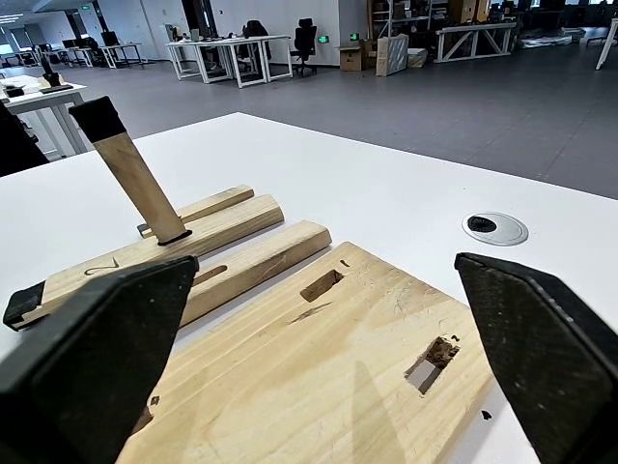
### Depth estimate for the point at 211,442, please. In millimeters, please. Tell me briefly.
The z-distance from the camera to the point at 211,442 is 138 mm.

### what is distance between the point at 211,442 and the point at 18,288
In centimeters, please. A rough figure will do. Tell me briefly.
Measured point to point, the point at 211,442 and the point at 18,288 are 28 cm apart.

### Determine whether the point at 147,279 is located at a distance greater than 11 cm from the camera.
No.

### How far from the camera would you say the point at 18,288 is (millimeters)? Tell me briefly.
Relative to the camera, the point at 18,288 sits at a depth of 278 mm.

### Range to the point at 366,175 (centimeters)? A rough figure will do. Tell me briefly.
The point at 366,175 sits 41 cm from the camera.

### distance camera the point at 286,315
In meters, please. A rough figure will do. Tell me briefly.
The range from the camera to the point at 286,315 is 0.19 m.

